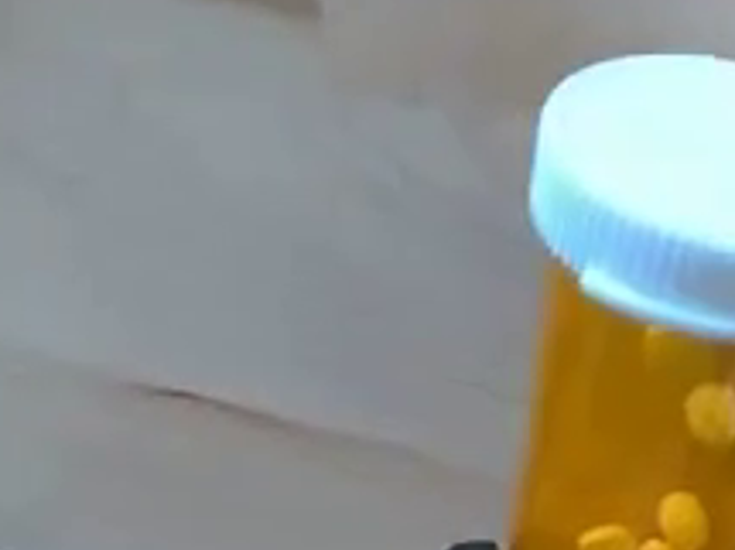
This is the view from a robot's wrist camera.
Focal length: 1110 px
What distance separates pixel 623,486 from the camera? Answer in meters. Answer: 0.100 m.
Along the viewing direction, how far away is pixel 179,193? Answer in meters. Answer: 0.132 m.
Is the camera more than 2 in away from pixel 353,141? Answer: Yes.
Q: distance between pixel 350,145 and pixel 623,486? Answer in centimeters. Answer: 4.3 cm.
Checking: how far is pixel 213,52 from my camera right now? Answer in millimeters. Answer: 118 mm.
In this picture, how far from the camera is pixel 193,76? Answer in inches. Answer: 4.8 in.
